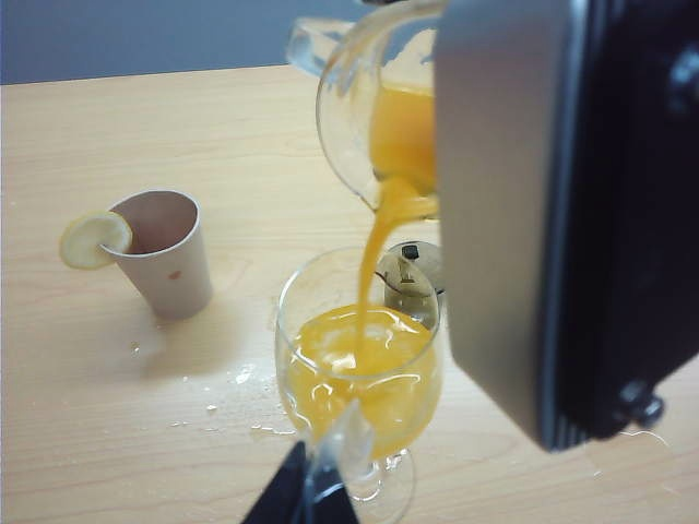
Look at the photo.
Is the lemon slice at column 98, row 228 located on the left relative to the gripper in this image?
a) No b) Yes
b
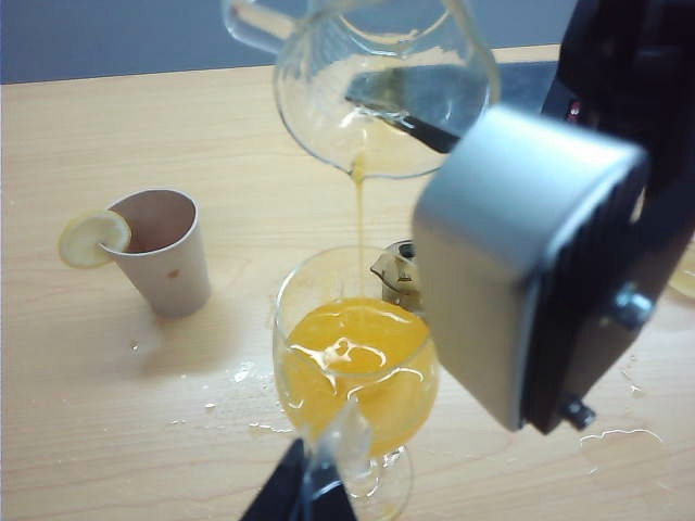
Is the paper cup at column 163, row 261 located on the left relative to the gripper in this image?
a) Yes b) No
a
